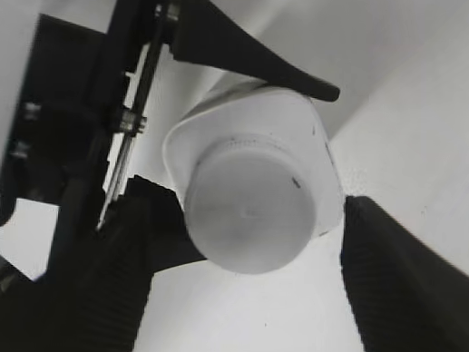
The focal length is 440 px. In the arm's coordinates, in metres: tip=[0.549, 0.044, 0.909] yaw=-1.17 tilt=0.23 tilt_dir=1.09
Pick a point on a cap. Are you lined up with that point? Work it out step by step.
Cap: pixel (248, 208)
Going straight down, the gripper lands at: (251, 219)
Offset right in the image ≈ -0.001 m
Offset up in the image ≈ 0.004 m
Image right, in the arm's axes = (cos(yaw), sin(yaw)) = (cos(-1.17), sin(-1.17)) = (0.390, -0.921)
Image up, in the arm's axes = (-sin(yaw), cos(yaw)) = (0.921, 0.390)
Move = offset right × image right + offset up × image up = -0.001 × (0.390, -0.921) + 0.004 × (0.921, 0.390) = (0.003, 0.002) m
Goal = tip + move = (0.549, 0.044) + (0.003, 0.002) = (0.552, 0.046) m
Distance to move = √(0.003² + 0.002²) = 0.004 m
Lined up (within 0.02 m)? 0.004 < 0.02, so yes
